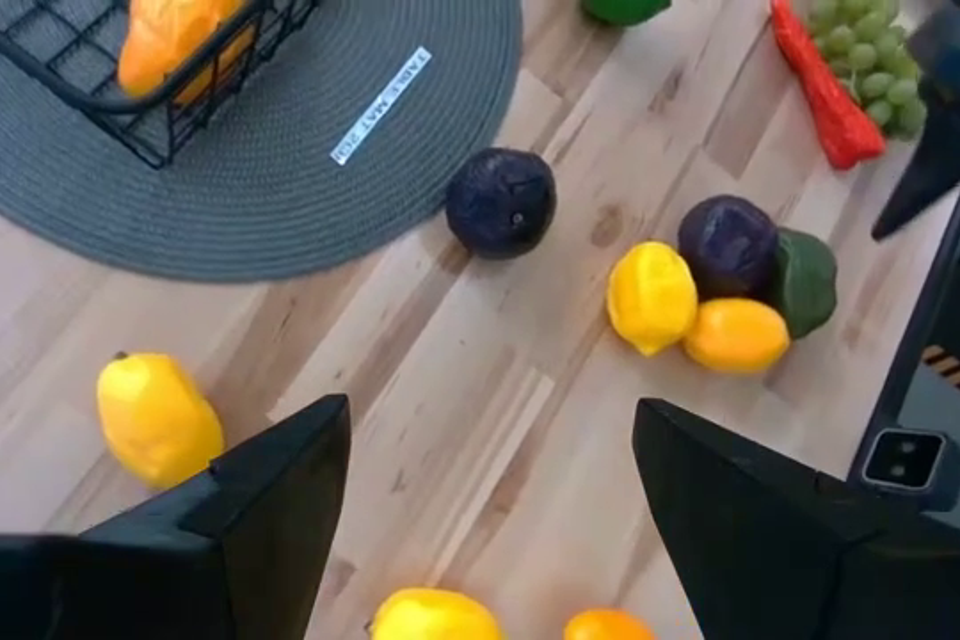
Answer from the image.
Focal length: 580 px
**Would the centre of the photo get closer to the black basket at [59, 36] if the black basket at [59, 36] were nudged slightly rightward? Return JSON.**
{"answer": "yes"}

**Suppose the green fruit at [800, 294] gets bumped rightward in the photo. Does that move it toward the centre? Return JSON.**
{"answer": "no"}

